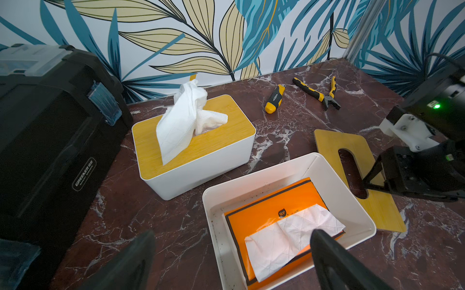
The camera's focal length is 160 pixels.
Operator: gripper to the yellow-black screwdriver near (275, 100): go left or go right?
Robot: Right
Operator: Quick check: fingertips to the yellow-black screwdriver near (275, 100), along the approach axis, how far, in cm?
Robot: About 42.0 cm
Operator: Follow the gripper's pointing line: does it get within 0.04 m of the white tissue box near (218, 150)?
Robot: No
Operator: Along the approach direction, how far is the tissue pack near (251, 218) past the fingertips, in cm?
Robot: About 10.1 cm
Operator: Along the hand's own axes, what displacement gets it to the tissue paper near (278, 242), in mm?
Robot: 61 mm to the right, then 117 mm down, then 75 mm forward
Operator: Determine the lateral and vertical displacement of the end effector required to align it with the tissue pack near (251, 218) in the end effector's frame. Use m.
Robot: 0.027 m to the right, then 0.106 m down
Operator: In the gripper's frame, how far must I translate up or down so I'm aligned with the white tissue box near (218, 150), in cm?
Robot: 4.9 cm down
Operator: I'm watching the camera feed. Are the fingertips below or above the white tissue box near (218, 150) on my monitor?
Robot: Below
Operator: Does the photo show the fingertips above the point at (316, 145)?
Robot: No
